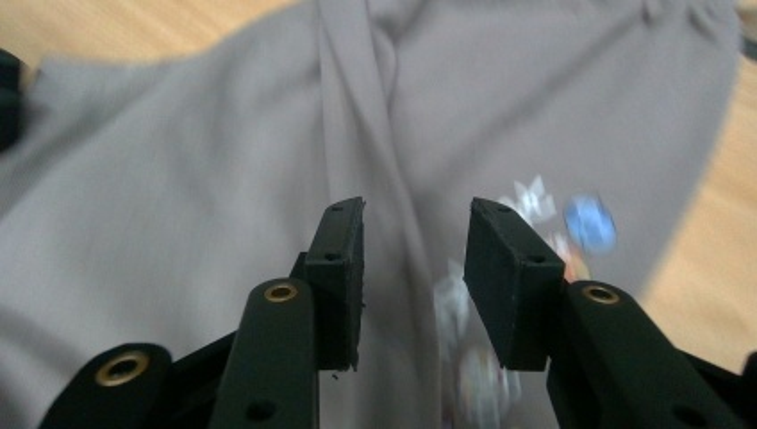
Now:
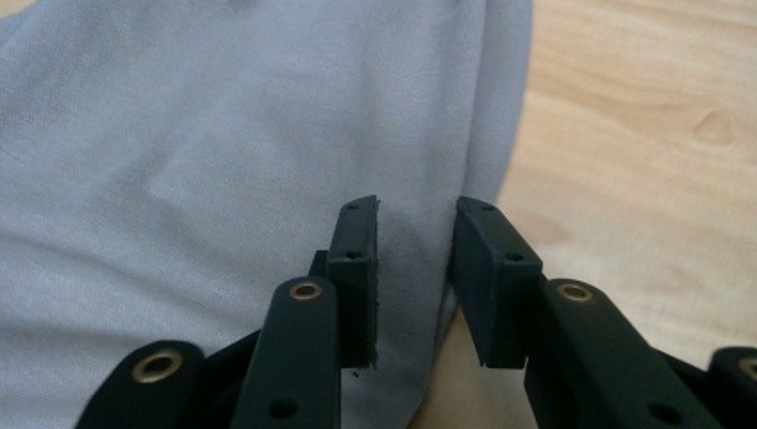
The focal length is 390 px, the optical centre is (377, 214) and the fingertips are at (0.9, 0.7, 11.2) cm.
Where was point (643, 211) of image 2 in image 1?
out of view
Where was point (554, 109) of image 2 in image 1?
[727, 211]
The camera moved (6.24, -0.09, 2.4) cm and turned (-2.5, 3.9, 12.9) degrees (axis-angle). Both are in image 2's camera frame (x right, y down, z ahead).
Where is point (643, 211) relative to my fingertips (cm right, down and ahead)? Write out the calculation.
In image 1: out of view, so can't triangulate
Depth by eye ≈ 12.0 cm
Right of the camera = (x − centre x) × depth ÷ focal length = (643 − 377) × 12.0 ÷ 390 = 8.2 cm
Down from the camera = (y − centre y) × depth ÷ focal length = (211 − 214) × 12.0 ÷ 390 = -0.1 cm
From the fingertips = (right, down, depth) − fingertips = (8.2, -0.1, 12.0) − (0.9, 0.7, 11.2) = (7.3, -0.8, 0.8) cm
Between the fingers? no
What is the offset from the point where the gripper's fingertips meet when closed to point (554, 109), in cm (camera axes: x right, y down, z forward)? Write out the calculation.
In image 1: (727, 211)
Lens distortion: small
Without the rotation = (727, 211) rotated by (2.5, -3.9, -12.9) degrees = (673, 123)
Parallax in x = 673 − 554 = 119 px
Pixels from centre = 673 − 377 = 296 px
Depth = (focal length × move right − pixels from centre × move ahead) ÷ parallax = (390 × 6.24 − 296 × 2.4) ÷ 119 = (2433.6 − 710.4) ÷ 119 = 1723.2 ÷ 119 = 14.5 cm
Right of the camera = (x − centre x) × depth ÷ focal length = (554 − 377) × 14.5 ÷ 390 = 6.6 cm
Down from the camera = (y − centre y) × depth ÷ focal length = (109 − 214) × 14.5 ÷ 390 = -3.9 cm
From the fingertips = (right, down, depth) − fingertips = (6.6, -3.9, 14.5) − (0.9, 0.7, 11.2) = (5.7, -4.6, 3.3) cm
Between the fingers? no
